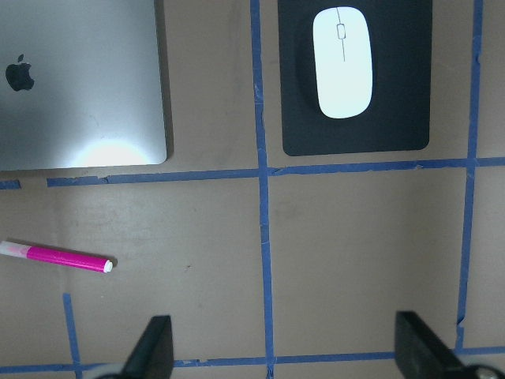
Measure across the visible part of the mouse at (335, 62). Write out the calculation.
Real size ≈ 5.8 cm
Edges: (315, 64), (370, 60)
Apparent size = sqrt((370 - 315)^2 + (64 - 60)^2) = 55 px
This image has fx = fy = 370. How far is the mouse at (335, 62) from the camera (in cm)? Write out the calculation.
Depth = focal length * real size / apparent size = 370 * 5.8 / 55 = 39.0 cm
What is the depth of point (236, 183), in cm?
42.4
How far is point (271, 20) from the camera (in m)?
0.391
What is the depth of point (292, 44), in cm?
39.6
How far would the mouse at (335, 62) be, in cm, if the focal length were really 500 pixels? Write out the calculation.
Depth = focal length * real size / apparent size = 500 * 5.8 / 55 = 52.7 cm
